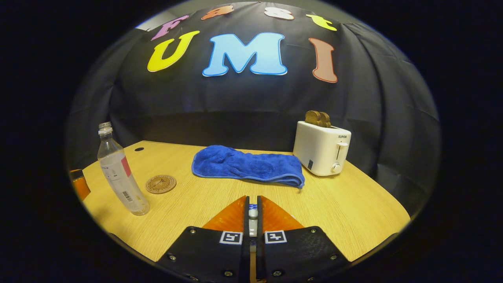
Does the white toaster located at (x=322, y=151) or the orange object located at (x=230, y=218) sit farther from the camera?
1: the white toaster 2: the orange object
1
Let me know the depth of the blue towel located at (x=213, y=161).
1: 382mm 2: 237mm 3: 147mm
1
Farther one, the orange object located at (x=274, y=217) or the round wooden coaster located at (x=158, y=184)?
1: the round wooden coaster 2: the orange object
1
